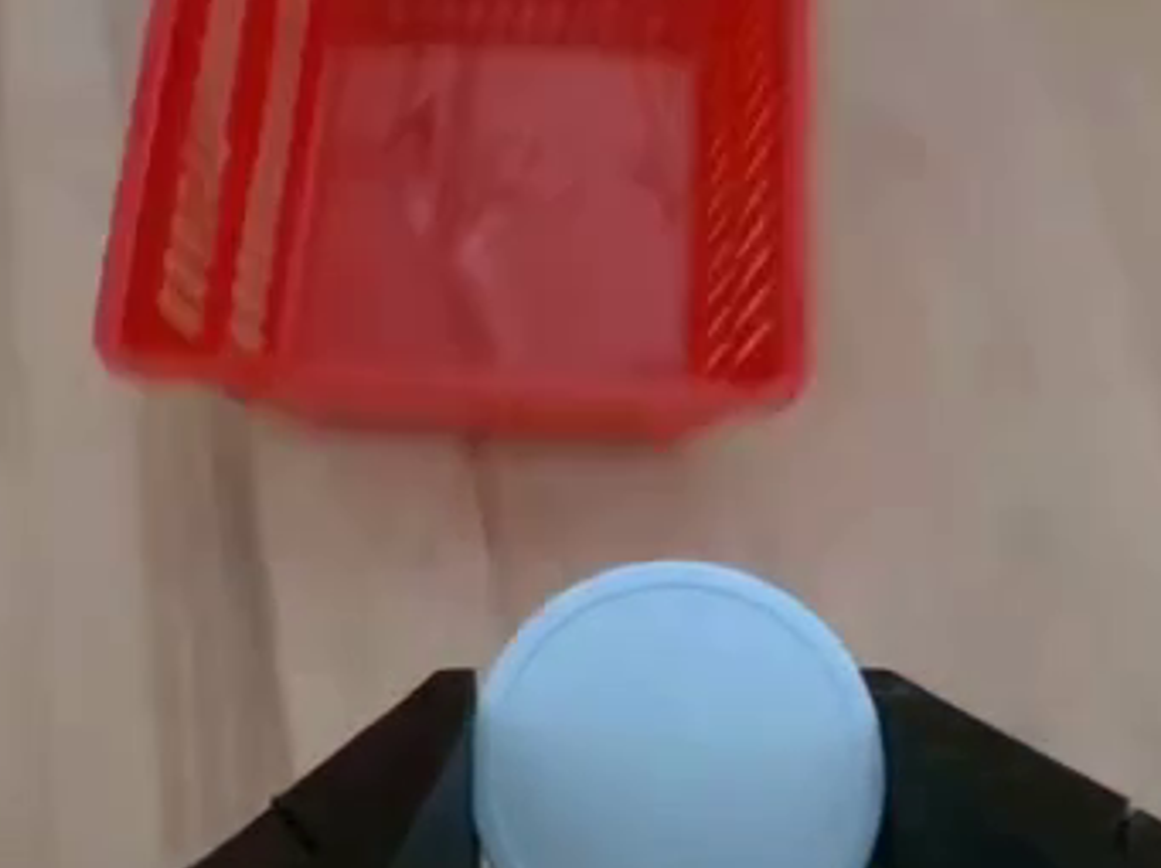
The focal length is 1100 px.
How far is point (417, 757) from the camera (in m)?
0.083
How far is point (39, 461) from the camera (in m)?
0.234
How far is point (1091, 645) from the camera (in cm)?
22.2
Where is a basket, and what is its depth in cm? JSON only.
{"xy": [457, 209], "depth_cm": 24.6}
